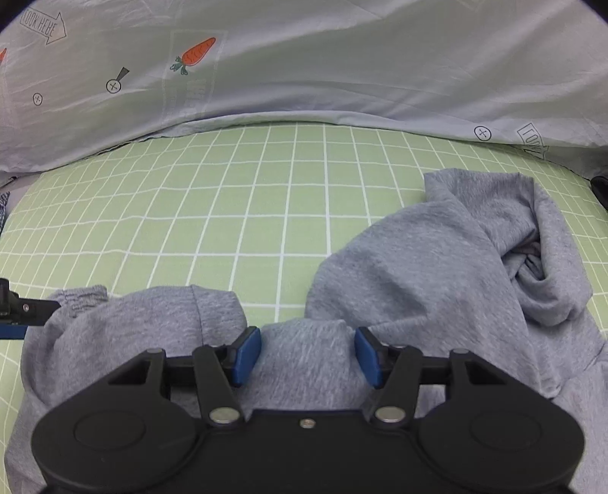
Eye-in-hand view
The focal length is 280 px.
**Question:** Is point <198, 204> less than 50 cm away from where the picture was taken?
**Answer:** yes

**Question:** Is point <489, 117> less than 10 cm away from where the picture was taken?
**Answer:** no

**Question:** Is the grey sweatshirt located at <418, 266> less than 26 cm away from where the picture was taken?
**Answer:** yes

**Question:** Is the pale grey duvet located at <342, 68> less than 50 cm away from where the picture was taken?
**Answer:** yes

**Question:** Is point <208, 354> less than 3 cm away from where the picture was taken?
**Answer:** no

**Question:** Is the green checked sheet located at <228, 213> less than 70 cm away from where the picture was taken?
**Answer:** yes

